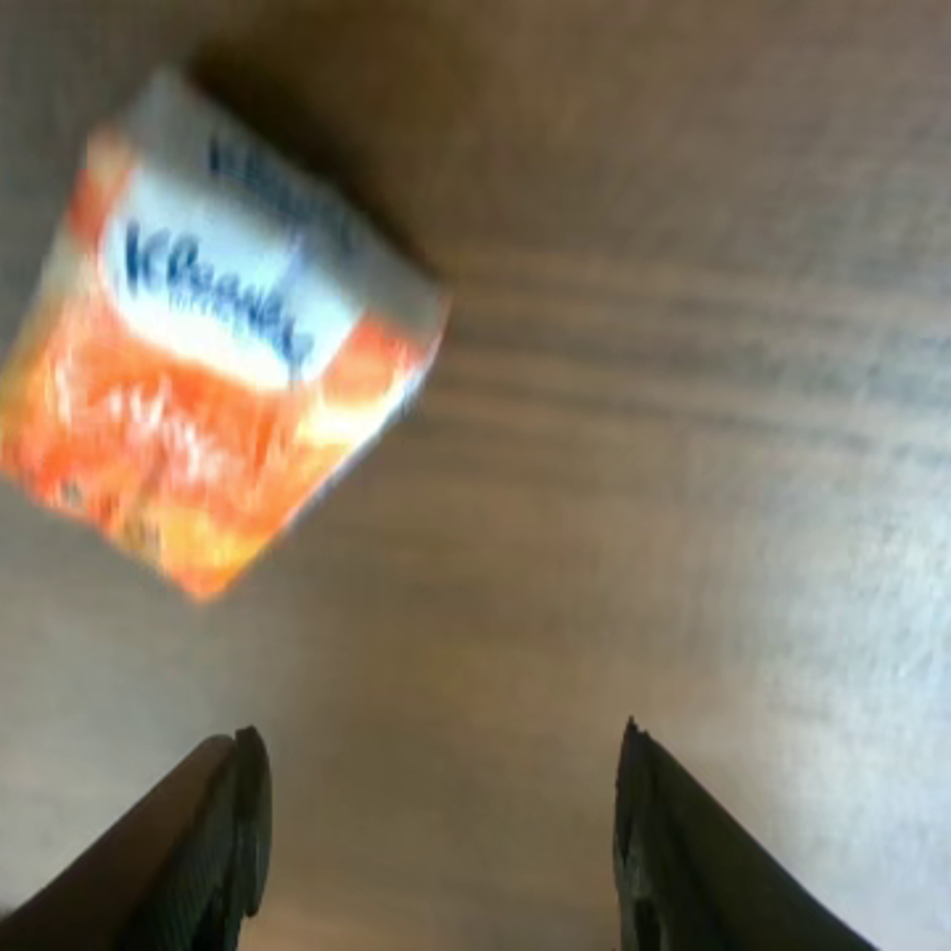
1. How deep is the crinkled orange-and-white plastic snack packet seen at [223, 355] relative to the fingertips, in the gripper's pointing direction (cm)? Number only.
4
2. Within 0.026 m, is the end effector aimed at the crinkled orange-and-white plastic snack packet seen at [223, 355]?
no
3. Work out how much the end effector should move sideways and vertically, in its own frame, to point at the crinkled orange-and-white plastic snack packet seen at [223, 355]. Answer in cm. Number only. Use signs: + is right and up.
-3, 4
